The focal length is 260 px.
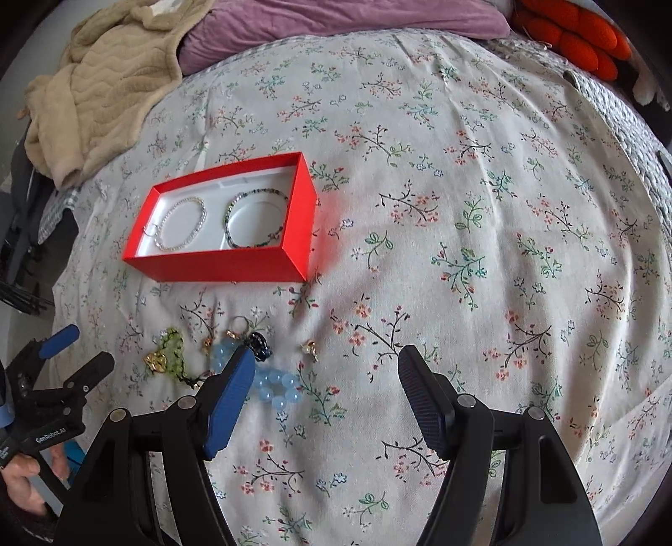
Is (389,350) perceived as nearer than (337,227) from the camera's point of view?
Yes

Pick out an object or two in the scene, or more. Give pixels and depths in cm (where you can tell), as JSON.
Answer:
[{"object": "light blue bead bracelet", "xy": [275, 384]}, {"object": "gold ring", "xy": [156, 362]}, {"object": "beige blanket", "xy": [108, 89]}, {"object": "floral bedspread", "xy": [504, 210], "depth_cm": 18.6}, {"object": "silver bead bracelet", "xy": [182, 229]}, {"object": "purple pillow", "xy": [336, 25]}]

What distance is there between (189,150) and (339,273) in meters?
0.315

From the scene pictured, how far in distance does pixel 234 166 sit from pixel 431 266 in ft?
0.622

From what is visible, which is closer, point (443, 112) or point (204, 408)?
point (204, 408)

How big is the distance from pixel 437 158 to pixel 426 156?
0.011 meters

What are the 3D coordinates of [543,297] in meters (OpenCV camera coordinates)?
(0.169, 0.011, 0.151)

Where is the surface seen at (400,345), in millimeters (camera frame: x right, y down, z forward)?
(51, 43, 174)

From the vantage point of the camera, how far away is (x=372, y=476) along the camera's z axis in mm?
141

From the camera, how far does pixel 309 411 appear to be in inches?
6.75

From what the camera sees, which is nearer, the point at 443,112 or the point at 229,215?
the point at 229,215

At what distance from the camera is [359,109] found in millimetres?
259

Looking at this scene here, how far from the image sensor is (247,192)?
8.23 inches

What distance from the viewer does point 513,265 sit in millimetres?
171

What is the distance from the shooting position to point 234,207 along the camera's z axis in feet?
0.688

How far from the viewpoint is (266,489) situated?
0.151 meters

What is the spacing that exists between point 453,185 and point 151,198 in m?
0.310

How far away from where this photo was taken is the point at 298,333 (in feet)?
0.636
